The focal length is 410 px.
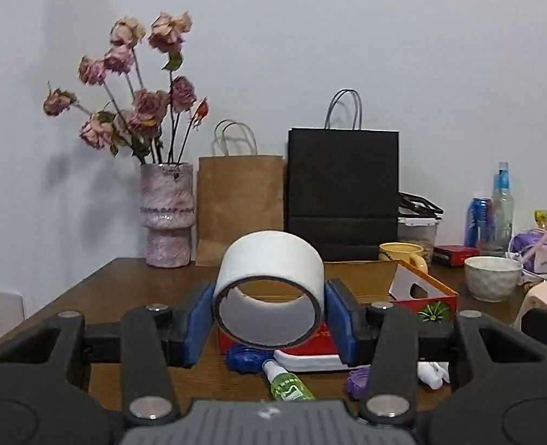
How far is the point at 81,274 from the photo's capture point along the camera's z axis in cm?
103.9

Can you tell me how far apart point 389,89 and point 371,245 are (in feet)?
1.334

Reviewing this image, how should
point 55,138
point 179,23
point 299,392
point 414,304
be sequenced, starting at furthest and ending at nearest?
point 55,138 > point 179,23 > point 414,304 > point 299,392

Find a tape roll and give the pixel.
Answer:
(269,292)

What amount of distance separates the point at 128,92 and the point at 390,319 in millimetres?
1010

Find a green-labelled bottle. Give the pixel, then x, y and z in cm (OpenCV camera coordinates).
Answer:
(288,384), at (1.5, 16.4, 38.8)

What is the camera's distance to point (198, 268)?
3.055ft

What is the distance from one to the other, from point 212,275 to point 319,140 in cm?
38.1

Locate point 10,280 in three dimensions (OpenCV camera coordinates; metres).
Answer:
(-0.798, 0.191, 1.038)

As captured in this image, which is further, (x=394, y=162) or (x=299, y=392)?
(x=394, y=162)

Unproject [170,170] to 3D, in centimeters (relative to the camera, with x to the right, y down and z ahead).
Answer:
(-23.0, -11.4, 87.8)

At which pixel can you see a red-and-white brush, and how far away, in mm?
(309, 357), 457 mm

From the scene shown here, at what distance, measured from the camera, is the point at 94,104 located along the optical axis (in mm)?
964

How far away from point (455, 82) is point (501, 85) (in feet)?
0.521

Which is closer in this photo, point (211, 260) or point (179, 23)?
point (179, 23)

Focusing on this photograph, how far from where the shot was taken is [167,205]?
0.888 m

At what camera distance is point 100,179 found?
100.2cm

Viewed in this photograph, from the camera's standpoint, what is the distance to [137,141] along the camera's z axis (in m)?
0.863

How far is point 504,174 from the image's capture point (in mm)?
968

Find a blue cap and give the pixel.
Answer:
(245,358)

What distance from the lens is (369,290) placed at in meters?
0.742
